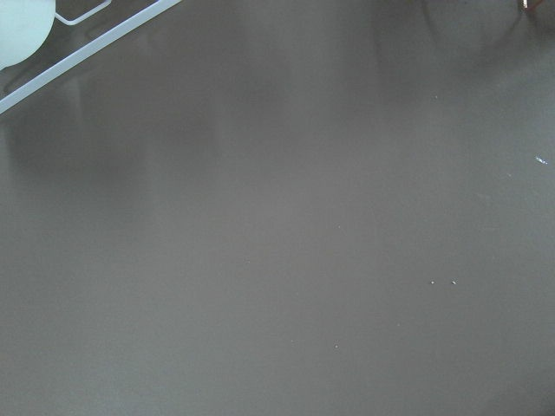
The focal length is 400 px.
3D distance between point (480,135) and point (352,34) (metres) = 0.136
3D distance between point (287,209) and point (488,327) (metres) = 0.192
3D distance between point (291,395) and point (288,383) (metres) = 0.010
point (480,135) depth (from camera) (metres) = 0.333
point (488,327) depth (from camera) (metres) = 0.331
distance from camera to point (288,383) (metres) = 0.335
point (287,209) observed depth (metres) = 0.336
